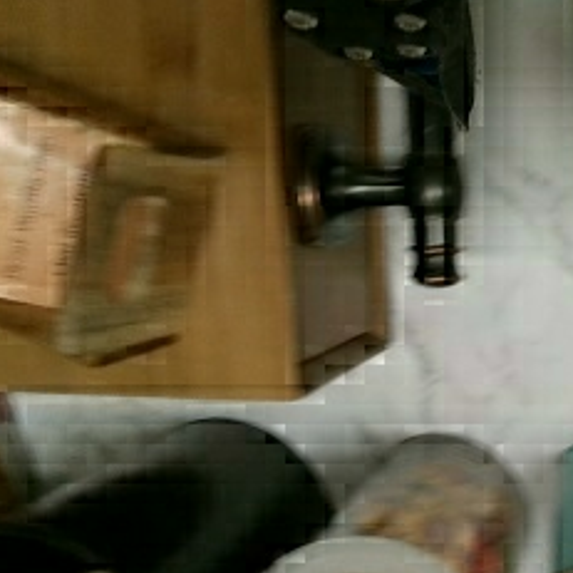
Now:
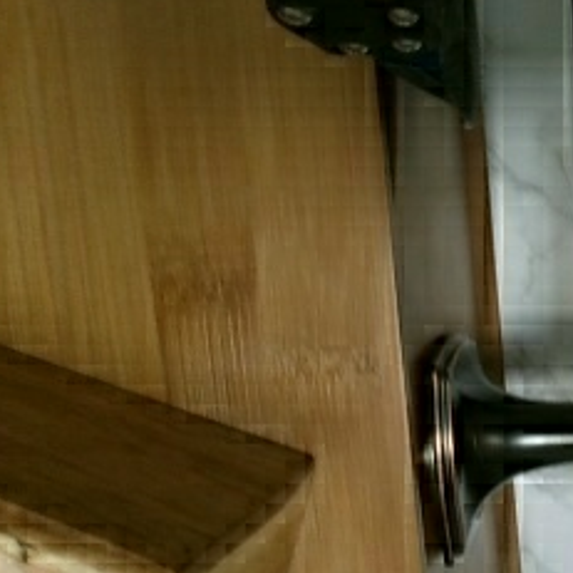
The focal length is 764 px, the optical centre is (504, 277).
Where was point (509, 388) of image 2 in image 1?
[385, 201]
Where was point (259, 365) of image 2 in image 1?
[199, 98]
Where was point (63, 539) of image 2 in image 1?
[96, 125]
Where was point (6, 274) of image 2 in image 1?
[68, 44]
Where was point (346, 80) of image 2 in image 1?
out of view
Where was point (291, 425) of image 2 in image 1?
[214, 132]
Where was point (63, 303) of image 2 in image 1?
[98, 61]
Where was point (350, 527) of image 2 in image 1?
[242, 188]
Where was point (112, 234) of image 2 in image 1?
[127, 24]
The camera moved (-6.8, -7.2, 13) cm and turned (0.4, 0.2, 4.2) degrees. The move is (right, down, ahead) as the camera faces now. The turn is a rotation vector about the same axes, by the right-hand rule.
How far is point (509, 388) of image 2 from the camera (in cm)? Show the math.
Match in image 1: (385, 201)
Lens distortion: small
Without the rotation = (385, 201) rotated by (-0.4, -0.2, -4.2) degrees = (377, 215)
Disparity in y = 215 - 388 = -173 px
Pixels from centre = 215 - 277 = -62 px
Depth = (focal length * move down - pixels from centre * move ahead) / disparity = (764 * (-7.2) - (-62) * 13) / (-173) = (-5500.8 - (-806)) / (-173) = -4694.8 / (-173) = 27.1 cm
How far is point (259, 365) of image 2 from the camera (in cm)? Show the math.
Match in image 1: (199, 98)
Lens distortion: small
Without the rotation = (199, 98) rotated by (-0.4, -0.2, -4.2) degrees = (184, 126)
Disparity in y = 126 - 365 = -239 px
Pixels from centre = 126 - 277 = -151 px
Depth = (focal length * move down - pixels from centre * move ahead) / disparity = (764 * (-7.2) - (-151) * 13) / (-239) = (-5500.8 - (-1963)) / (-239) = -3537.8 / (-239) = 14.8 cm
